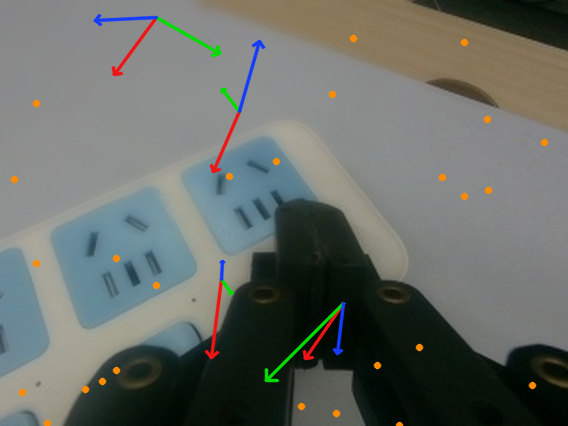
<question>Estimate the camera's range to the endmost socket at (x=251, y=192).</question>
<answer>12.0 centimetres</answer>
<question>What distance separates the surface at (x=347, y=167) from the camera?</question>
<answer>16.5 centimetres</answer>
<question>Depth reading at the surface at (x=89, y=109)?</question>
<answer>17.4 centimetres</answer>
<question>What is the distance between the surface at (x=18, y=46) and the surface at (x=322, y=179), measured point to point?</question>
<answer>17.9 centimetres</answer>
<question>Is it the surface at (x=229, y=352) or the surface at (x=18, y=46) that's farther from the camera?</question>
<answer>The surface at (x=18, y=46)</answer>
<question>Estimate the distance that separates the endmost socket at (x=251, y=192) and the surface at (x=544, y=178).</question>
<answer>13.0 centimetres</answer>
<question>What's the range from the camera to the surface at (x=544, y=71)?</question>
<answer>23.0 centimetres</answer>
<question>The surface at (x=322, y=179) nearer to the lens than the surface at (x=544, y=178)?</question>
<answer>Yes</answer>
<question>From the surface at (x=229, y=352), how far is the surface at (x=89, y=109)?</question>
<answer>15.7 centimetres</answer>
